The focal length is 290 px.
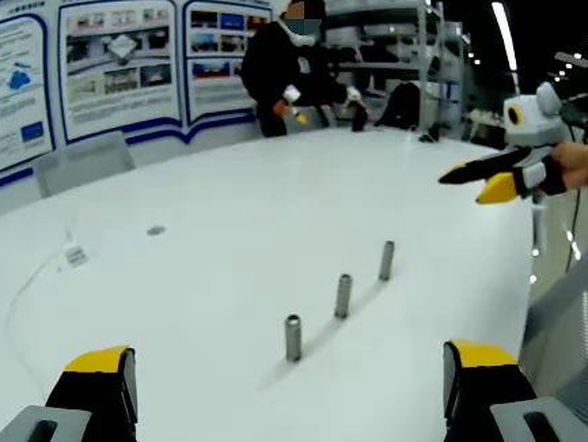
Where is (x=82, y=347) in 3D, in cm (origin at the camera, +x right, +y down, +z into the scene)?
(-25.1, 15.4, 25.1)

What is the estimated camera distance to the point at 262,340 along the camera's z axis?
292mm

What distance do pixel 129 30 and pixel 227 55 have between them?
91.5 centimetres

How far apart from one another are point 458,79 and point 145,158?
357.8 centimetres

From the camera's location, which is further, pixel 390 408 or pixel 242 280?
pixel 242 280

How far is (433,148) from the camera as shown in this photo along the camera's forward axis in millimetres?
1196

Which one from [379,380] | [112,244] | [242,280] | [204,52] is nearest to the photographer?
[379,380]

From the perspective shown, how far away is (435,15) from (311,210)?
2511 mm

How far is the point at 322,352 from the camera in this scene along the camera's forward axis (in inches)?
10.84

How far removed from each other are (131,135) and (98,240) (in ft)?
5.752

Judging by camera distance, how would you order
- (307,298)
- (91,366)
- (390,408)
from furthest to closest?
(307,298)
(390,408)
(91,366)

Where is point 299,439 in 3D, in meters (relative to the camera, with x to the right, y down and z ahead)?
(0.006, 0.181, 0.188)

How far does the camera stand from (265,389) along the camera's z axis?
0.236m

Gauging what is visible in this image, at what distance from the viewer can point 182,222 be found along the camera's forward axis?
55.1cm

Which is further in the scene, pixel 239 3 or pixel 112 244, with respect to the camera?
pixel 239 3

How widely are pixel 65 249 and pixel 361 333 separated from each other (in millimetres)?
475

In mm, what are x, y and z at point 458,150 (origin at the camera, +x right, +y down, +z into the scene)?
(798, -336, 1203)

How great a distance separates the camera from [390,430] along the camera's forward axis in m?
0.189

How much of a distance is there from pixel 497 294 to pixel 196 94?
2.404 meters

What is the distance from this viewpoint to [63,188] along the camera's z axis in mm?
792

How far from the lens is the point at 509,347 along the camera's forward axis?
24.3 centimetres

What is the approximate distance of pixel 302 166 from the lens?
89.5 cm

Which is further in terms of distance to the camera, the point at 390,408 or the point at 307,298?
the point at 307,298
